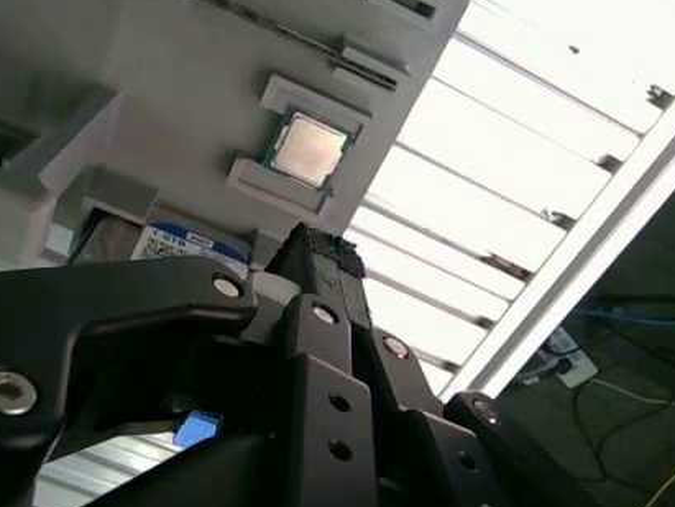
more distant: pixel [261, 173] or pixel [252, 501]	Pixel [261, 173].
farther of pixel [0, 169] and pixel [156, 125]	Pixel [156, 125].
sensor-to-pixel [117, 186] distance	14 inches.
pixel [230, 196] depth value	15 inches.
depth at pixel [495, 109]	14 inches.
